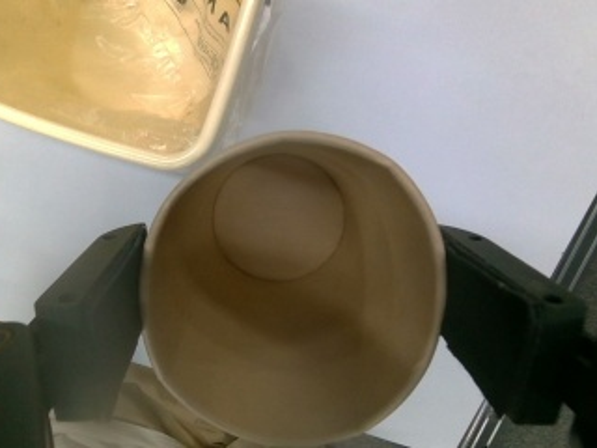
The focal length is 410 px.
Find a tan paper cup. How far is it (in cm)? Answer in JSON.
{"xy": [295, 266], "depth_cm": 16.4}
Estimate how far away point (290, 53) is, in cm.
33.9
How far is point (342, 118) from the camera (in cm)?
35.1
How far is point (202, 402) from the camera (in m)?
0.083
